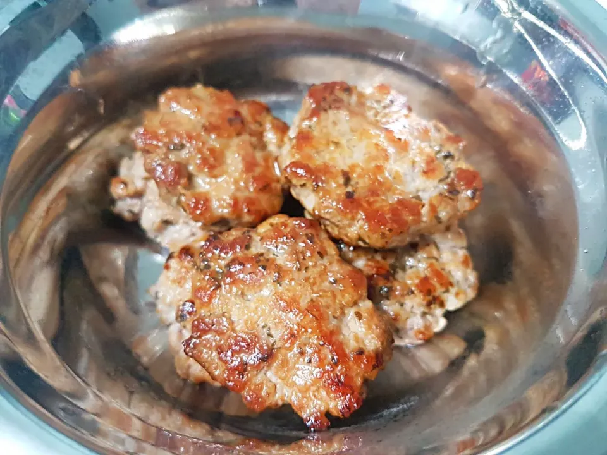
Relative to the camera, is the browned meat patty near x=277, y=317 nearer than the spot at pixel x=516, y=104? Yes or no?
yes
Relative to the camera, is the spot at pixel x=406, y=83 nearer than the spot at pixel x=177, y=264? Yes or no?
no
Estimate depth: the spot at pixel x=52, y=328. Give it in millimeters.
217mm
Roughly how far is the browned meat patty near x=277, y=317 from the spot at pixel x=177, y=264 in the actual scene in millimeters?
50mm
Distance between the spot at pixel x=516, y=104 and the spot at pixel x=406, y=83 please
Give it in millimeters.
51mm
